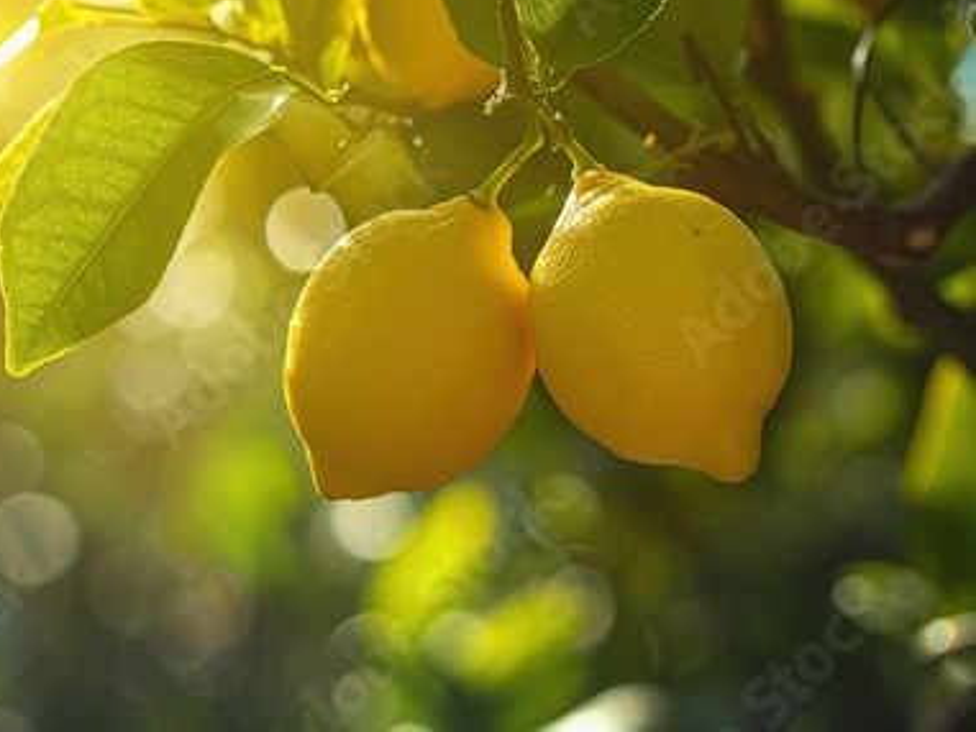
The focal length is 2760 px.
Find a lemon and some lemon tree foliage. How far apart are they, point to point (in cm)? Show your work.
Lemon: at (659, 326), depth: about 65.3 cm
Lemon tree foliage: at (116, 188), depth: about 69.1 cm
Gap in the image plane: about 13.6 cm
Depth gap = 69.1 - 65.3 = 3.8 cm
Distance = sqrt(gap in the image plane^2 + depth gap^2) = sqrt(13.6^2 + 3.8^2) = 14.1 cm
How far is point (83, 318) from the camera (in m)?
0.68
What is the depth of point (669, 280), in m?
0.65
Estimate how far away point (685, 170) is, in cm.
80.0
